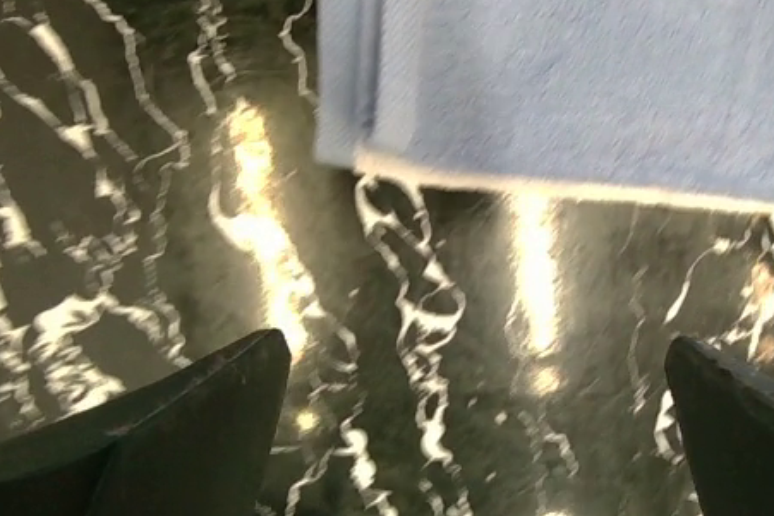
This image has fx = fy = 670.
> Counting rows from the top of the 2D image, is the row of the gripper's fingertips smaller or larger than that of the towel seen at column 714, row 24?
Larger.
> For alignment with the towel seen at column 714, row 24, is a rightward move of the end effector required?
Yes.
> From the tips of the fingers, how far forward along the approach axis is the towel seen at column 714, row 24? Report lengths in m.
About 0.140 m.
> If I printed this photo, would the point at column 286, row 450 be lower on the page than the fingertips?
Yes.
